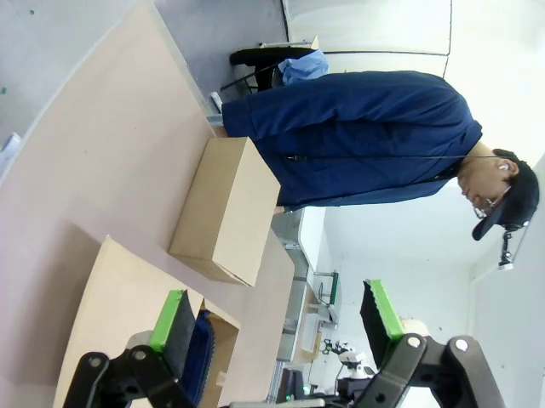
### Which is more close to camera, point x=308, y=23 or the person at pixel x=357, y=135?
person at pixel x=357, y=135

### How far does the camera sit from point x=383, y=66, in m? Digits only.
3.25

### how far away is point x=314, y=331 from the camera in this shot
(in m) Digits only.
2.47

### Which of point x=490, y=87 and point x=206, y=185 is the camera farther from?
point x=490, y=87

### Compute the depth of point x=329, y=319 in camera coordinates. (in m) Digits only.
2.70

### Estimate the camera's range to point x=491, y=21. (in m) Digits only.
2.25

